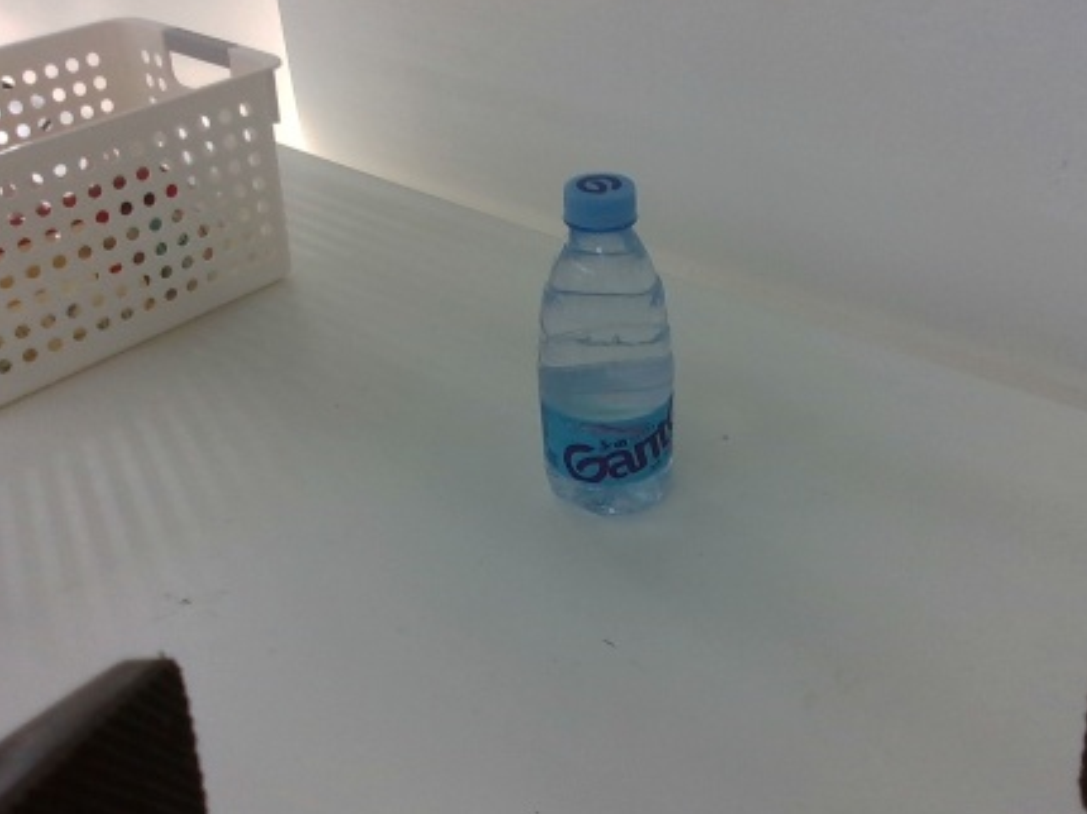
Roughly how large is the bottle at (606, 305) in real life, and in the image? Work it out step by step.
Actual span ~ 16.5 cm
Endpoints: (606, 175), (606, 514)
Apparent span = 514 - 175 = 339 px
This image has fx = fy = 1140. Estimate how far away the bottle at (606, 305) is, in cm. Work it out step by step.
Distance = focal length * actual span / apparent span = 1140 * 16.5 / 339 = 55.5 cm
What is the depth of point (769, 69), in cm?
71.8
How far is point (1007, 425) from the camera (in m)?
0.63
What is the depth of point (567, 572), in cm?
53.4
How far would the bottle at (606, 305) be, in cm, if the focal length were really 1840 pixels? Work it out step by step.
Distance = focal length * actual span / apparent span = 1840 * 16.5 / 339 = 89.6 cm
